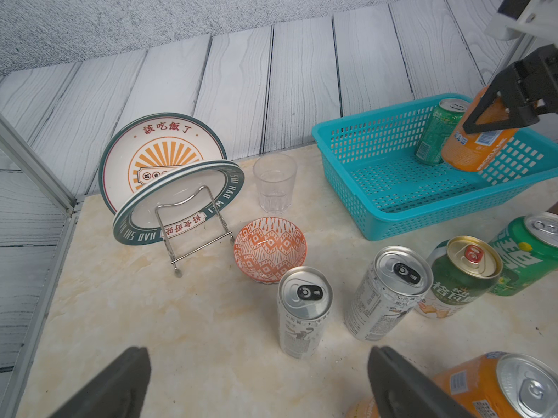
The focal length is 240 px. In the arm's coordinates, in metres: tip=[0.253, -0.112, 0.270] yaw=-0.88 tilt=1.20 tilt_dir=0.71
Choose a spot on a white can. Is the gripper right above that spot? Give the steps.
White can: pixel (395, 286)
Where the gripper would land: (265, 414)
Error right in the picture ≈ 0.132 m
Error up in the picture ≈ 0.081 m
Picture right, in the arm's axes = (cos(yaw), sin(yaw)) = (cos(-0.88), sin(-0.88)) = (0.637, -0.771)
Picture up, in the arm's axes = (-sin(yaw), cos(yaw)) = (0.771, 0.637)
Move = error right × picture right + error up × picture up = 0.132 × (0.637, -0.771) + 0.081 × (0.771, 0.637) = (0.147, -0.050) m
New position = tip + move = (0.253, -0.112) + (0.147, -0.050) = (0.400, -0.162) m
Length of the move = √(0.147² + (-0.050)²) = 0.155 m
Lined up (within 0.02 m)? 0.155 ≥ 0.02, so no
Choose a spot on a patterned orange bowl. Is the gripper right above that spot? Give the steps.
Patterned orange bowl: pixel (270, 246)
Where the gripper would land: (265, 414)
Error right in the picture ≈ 0.019 m
Error up in the picture ≈ 0.219 m
Picture right, in the arm's axes = (cos(yaw), sin(yaw)) = (cos(-0.88), sin(-0.88)) = (0.637, -0.771)
Picture up, in the arm's axes = (-sin(yaw), cos(yaw)) = (0.771, 0.637)
Move = error right × picture right + error up × picture up = 0.019 × (0.637, -0.771) + 0.219 × (0.771, 0.637) = (0.181, 0.125) m
New position = tip + move = (0.253, -0.112) + (0.181, 0.125) = (0.434, 0.013) m
Length of the move = √(0.181² + 0.125²) = 0.220 m
Lined up (within 0.02 m)? 0.220 ≥ 0.02, so no
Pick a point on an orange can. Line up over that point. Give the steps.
Orange can: pixel (471, 150)
Where the gripper would land: (265, 414)
Error right in the picture ≈ 0.313 m
Error up in the picture ≈ 0.272 m
Picture right, in the arm's axes = (cos(yaw), sin(yaw)) = (cos(-0.88), sin(-0.88)) = (0.637, -0.771)
Picture up, in the arm's axes = (-sin(yaw), cos(yaw)) = (0.771, 0.637)
Move = error right × picture right + error up × picture up = 0.313 × (0.637, -0.771) + 0.272 × (0.771, 0.637) = (0.409, -0.068) m
New position = tip + move = (0.253, -0.112) + (0.409, -0.068) = (0.662, -0.180) m
Length of the move = √(0.409² + (-0.068)²) = 0.415 m
Lined up to begin with (within 0.02 m)? 0.415 ≥ 0.02, so no
